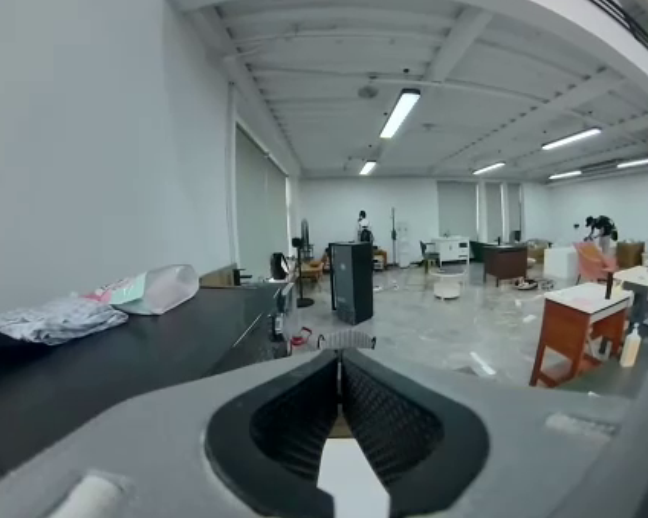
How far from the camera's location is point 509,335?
84.86 inches

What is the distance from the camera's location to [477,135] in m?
3.365

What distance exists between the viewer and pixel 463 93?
7.113 feet

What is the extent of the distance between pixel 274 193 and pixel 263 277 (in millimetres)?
1690

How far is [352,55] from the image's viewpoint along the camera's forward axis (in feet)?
5.558

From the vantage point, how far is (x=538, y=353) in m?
1.319

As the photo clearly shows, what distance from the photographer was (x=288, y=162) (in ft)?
14.151

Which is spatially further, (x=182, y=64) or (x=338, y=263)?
(x=338, y=263)

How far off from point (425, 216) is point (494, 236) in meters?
1.736

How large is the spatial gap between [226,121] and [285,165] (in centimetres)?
260.6

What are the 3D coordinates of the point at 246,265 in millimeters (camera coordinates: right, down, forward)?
(-987, 87, 2907)

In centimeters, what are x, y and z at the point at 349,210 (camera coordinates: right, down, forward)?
(51.8, -101.6, 469.0)

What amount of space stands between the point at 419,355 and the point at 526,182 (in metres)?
5.053

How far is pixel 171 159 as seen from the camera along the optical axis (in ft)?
3.763

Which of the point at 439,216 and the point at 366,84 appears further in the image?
the point at 439,216

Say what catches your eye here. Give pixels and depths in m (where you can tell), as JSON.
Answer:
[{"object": "pale packet", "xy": [159, 291], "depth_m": 0.424}, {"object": "crumpled cloth", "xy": [54, 321]}]

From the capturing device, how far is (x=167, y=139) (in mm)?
1083

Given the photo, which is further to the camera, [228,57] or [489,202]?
[489,202]
